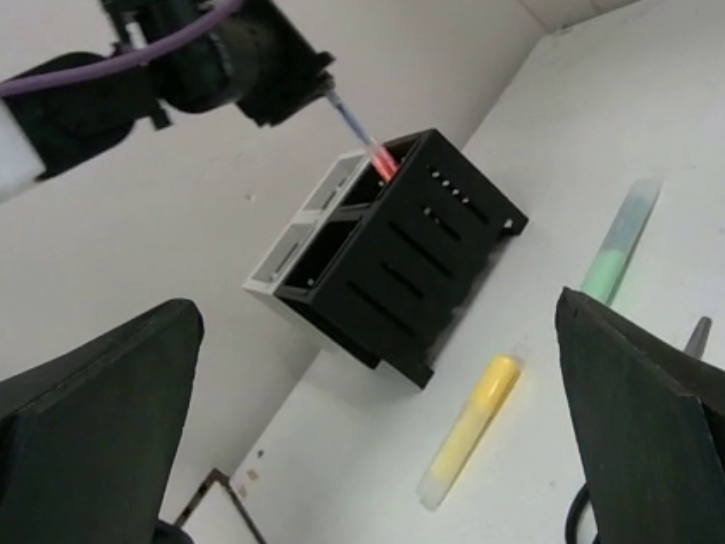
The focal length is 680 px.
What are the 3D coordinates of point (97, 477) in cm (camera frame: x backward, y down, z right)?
(-10.4, 3.0, -3.9)

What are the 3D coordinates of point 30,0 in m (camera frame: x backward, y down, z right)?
(-0.719, -0.289, -0.354)

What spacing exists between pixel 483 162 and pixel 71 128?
517mm

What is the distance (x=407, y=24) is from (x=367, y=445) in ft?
1.797

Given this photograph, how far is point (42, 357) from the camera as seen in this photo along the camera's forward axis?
0.741m

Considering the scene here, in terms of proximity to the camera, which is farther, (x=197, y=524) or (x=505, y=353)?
(x=197, y=524)

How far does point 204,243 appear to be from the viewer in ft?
2.608

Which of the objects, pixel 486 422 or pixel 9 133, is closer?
pixel 9 133

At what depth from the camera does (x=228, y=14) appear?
0.411 m

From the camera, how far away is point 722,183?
0.455 m

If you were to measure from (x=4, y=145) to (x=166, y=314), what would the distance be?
28.9 centimetres

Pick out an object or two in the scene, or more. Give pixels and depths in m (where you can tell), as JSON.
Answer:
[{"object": "black slatted organiser", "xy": [417, 260], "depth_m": 0.581}, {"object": "red pen", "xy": [381, 162]}]

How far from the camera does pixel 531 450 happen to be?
1.458 feet

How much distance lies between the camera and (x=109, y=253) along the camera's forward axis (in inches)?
29.91

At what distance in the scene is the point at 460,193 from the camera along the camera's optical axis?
59.7cm

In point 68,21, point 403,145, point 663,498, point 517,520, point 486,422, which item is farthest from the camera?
point 68,21

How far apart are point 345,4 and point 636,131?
429 mm

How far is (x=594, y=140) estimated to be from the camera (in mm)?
626
